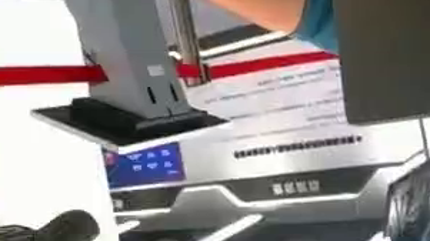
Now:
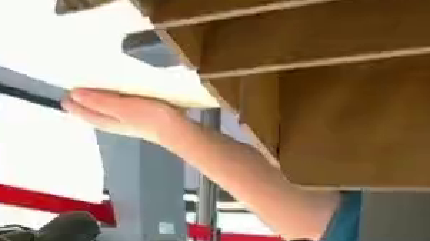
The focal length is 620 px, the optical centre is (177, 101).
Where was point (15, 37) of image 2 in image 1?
out of view
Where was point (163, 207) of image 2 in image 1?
[148, 52]
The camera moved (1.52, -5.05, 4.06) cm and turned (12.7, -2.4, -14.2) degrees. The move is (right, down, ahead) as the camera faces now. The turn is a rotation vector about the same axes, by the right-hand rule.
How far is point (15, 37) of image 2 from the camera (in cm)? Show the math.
Same point in image 1: out of view, so can't triangulate
Depth by eye: about 52.3 cm
